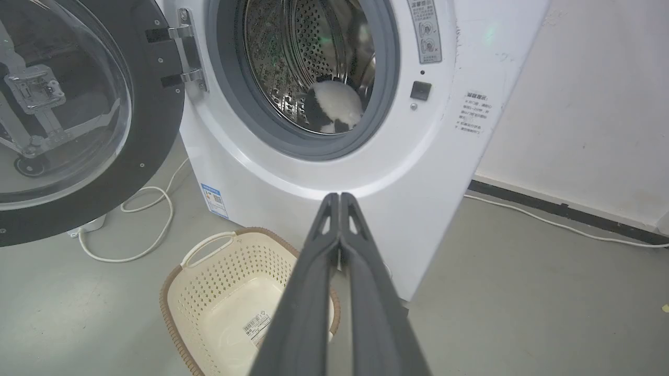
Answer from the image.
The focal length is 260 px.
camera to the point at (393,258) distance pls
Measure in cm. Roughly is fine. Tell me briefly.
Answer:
The point at (393,258) is at a depth of 51 cm.
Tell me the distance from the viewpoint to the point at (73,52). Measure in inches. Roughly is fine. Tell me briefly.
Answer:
The depth of the point at (73,52) is 13 in.
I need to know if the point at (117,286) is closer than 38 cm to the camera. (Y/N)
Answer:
N
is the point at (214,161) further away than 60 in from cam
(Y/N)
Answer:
N
